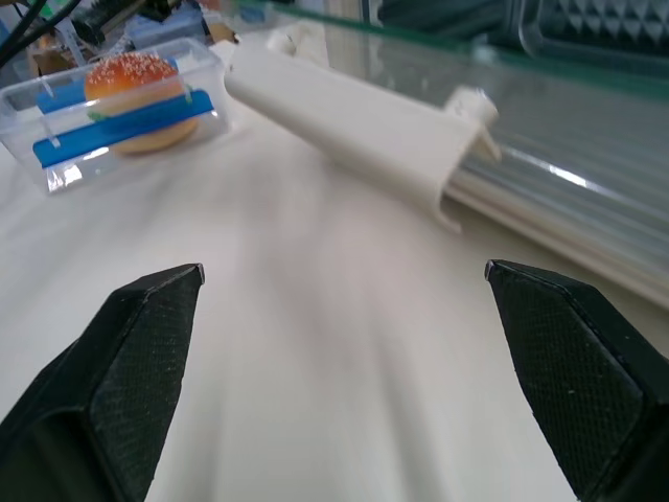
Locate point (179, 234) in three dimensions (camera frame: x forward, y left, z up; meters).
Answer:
(0.290, 0.106, 0.010)

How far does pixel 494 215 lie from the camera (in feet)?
0.665

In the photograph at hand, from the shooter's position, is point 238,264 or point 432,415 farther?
point 238,264

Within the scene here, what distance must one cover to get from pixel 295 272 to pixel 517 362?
6.43 inches

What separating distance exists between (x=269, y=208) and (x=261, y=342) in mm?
118

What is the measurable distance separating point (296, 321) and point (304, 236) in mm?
69

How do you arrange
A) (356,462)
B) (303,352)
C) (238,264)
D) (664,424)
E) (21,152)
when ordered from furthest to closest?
(21,152)
(238,264)
(303,352)
(356,462)
(664,424)

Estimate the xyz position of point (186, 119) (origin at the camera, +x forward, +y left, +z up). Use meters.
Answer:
(0.350, 0.122, 0.111)

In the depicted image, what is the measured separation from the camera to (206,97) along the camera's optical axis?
35.4 cm

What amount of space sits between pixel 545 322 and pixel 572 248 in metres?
0.117

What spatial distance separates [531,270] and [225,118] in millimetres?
352

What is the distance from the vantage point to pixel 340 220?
270 mm

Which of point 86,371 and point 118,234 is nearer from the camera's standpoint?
point 86,371

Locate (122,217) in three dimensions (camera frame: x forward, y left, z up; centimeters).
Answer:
(32.0, 16.2, 2.5)

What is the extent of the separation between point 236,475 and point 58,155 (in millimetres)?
287

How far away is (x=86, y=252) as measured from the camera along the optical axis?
29.1cm

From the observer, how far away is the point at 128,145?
355 millimetres

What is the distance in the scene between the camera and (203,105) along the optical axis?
0.354 meters

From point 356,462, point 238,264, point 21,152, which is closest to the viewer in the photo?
point 356,462

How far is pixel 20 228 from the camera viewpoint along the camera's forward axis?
0.327 meters

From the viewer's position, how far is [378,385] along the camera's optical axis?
0.177 m

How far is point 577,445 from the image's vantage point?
0.224ft

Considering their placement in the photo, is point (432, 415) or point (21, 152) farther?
point (21, 152)
